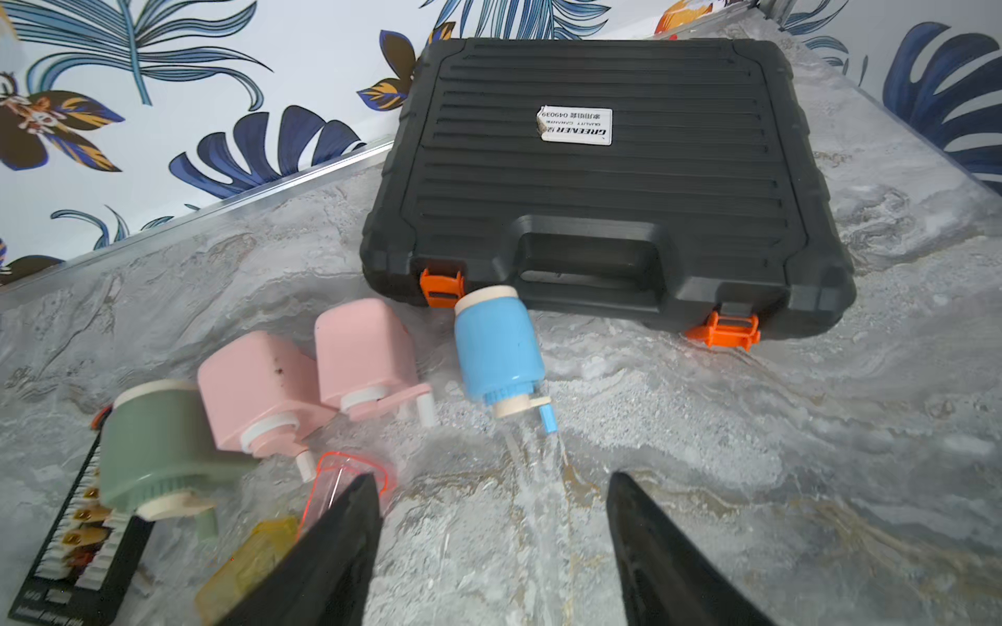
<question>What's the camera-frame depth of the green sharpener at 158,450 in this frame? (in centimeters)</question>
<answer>22.4cm</answer>
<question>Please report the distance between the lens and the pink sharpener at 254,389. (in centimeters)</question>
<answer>23.7cm</answer>
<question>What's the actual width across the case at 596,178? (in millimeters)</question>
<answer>356mm</answer>
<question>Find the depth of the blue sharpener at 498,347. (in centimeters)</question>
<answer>22.9cm</answer>
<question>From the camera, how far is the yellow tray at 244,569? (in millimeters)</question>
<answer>253mm</answer>
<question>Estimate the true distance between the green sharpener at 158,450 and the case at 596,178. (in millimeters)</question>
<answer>354mm</answer>
